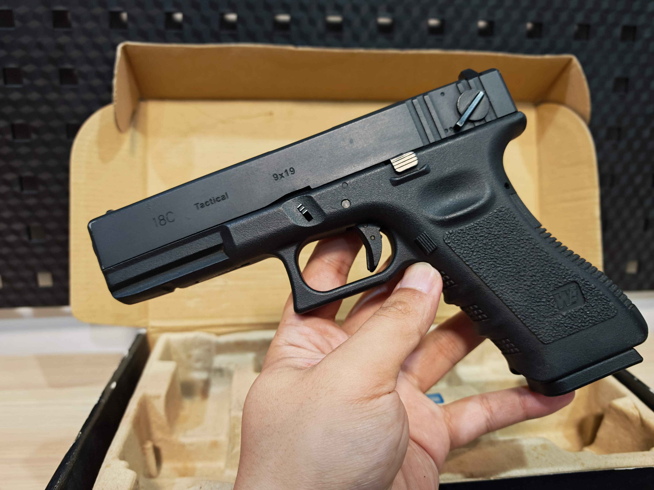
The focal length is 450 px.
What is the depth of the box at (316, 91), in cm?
30.4
